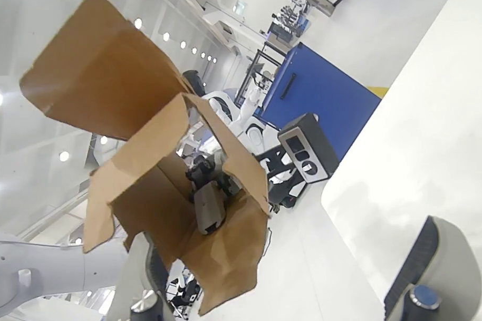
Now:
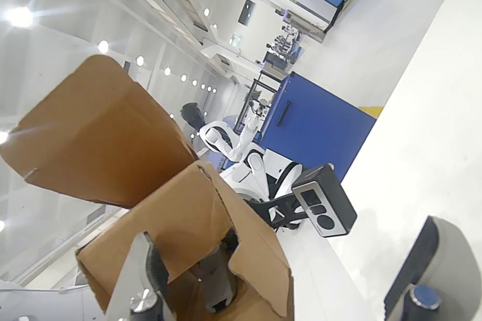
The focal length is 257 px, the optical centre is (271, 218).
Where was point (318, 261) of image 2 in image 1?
[310, 240]
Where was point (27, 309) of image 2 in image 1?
[29, 262]
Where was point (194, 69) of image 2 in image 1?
[195, 36]
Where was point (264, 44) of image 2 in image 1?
[270, 14]
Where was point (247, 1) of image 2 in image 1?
out of view
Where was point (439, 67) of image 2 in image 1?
[447, 43]
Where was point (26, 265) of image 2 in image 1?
[17, 231]
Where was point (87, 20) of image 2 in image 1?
out of view
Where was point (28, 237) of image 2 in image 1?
[20, 203]
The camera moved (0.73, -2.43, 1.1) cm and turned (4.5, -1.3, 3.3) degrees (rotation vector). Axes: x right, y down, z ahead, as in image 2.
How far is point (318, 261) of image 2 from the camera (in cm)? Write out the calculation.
Same point in image 1: (310, 240)
Lens distortion: small
With the camera's turn undone = (310, 240) rotated by (-4.5, 1.3, -3.3) degrees = (318, 258)
Parallax in y = 258 − 261 = -3 px, too small to triangulate
Depth by eye ≈ 211.5 cm
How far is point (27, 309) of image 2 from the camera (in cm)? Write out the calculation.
Same point in image 1: (29, 262)
Lens distortion: too large to triangulate
Depth by eye ≈ 38.1 cm
